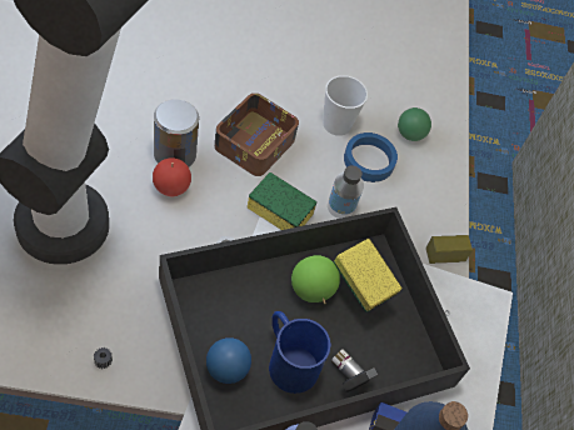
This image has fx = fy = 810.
Distance (the ball at (414, 124), the bottle at (345, 193)) (m):
0.23
lens-to-pixel (362, 424) distance (m):
1.22
the bottle at (345, 193) distance from lens (m):
1.36
the mug at (299, 350)/the ball at (414, 124) farther from lens:
ball
depth of pixel (473, 164) (m):
2.34
the can at (175, 131) camera range (m):
1.33
